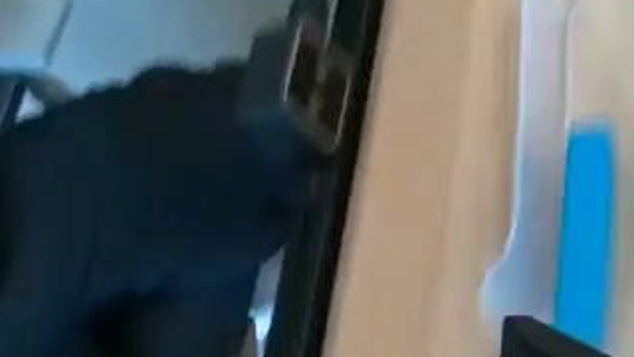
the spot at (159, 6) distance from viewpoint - 1.88m
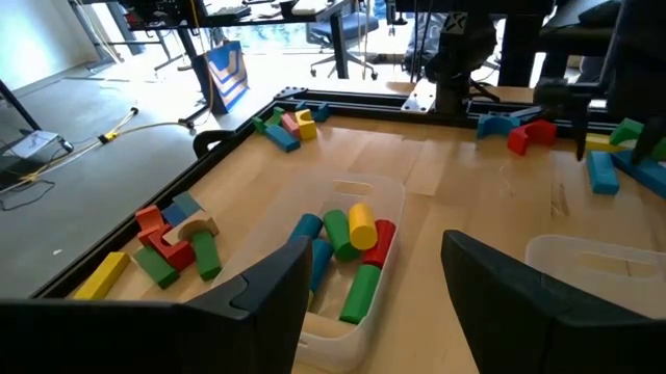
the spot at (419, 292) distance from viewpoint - 0.35m
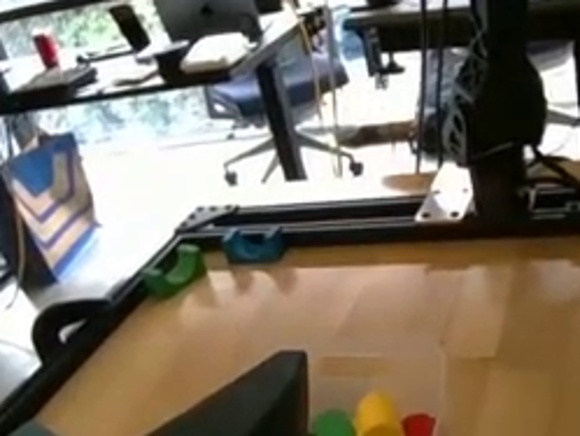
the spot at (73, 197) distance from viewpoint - 3.36m
